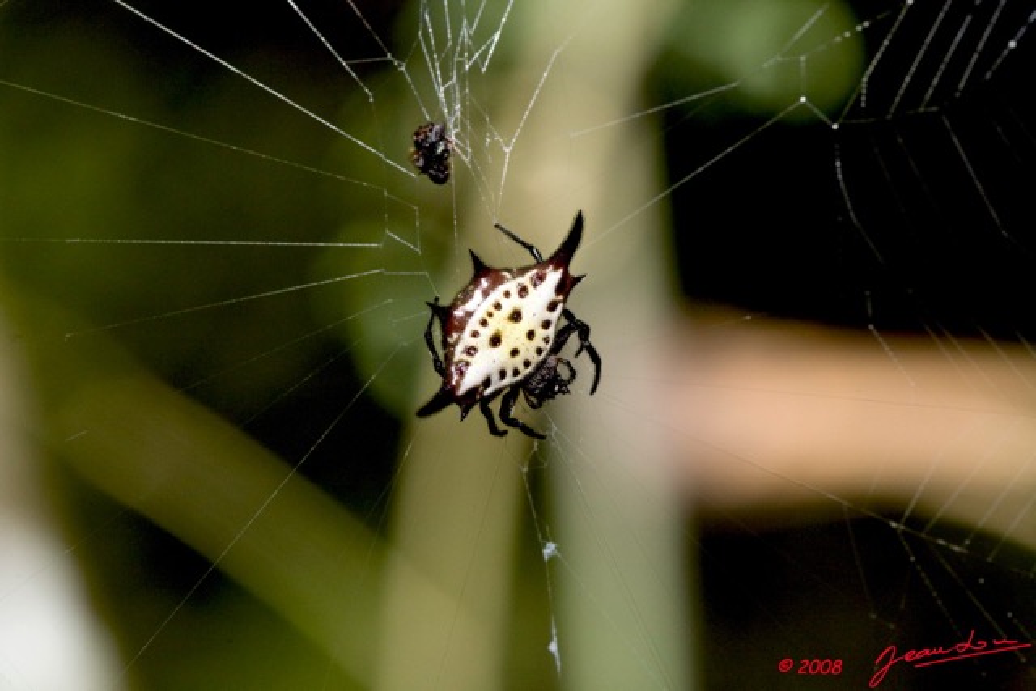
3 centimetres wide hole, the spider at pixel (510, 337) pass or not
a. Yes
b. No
a
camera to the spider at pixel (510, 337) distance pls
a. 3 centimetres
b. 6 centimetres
b
